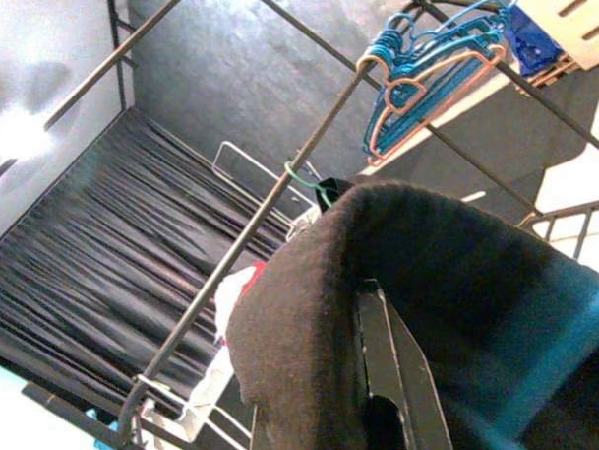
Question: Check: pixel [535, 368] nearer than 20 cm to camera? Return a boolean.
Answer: true

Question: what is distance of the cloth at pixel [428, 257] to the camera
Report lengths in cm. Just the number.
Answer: 10.1

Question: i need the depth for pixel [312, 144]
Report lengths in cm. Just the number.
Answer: 70.6

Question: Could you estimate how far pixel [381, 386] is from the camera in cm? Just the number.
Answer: 6.6

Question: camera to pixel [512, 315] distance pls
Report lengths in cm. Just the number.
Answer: 10.4

